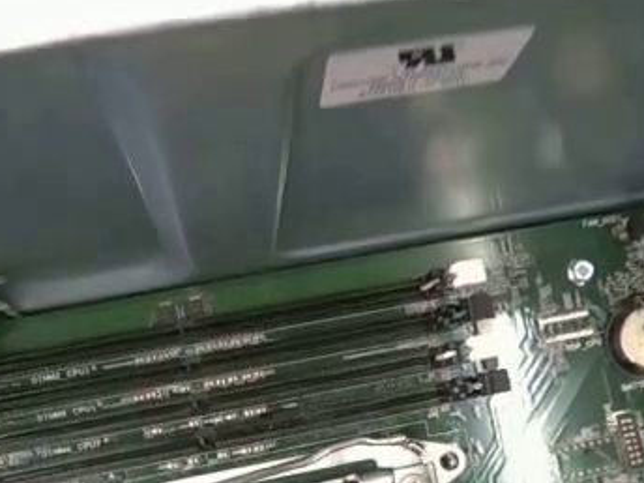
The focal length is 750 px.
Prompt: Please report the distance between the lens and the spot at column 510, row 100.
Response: 132 mm

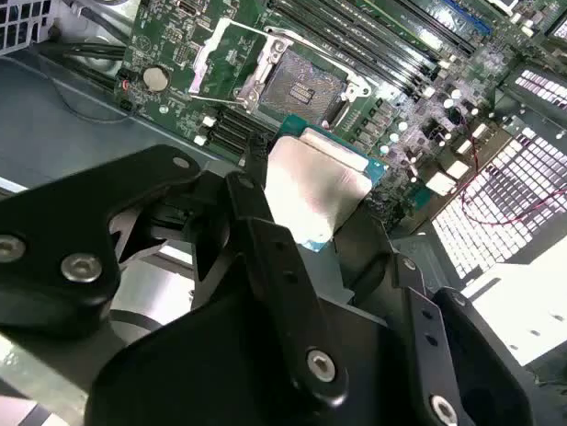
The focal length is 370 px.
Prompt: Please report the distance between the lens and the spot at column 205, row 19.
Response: 282 mm

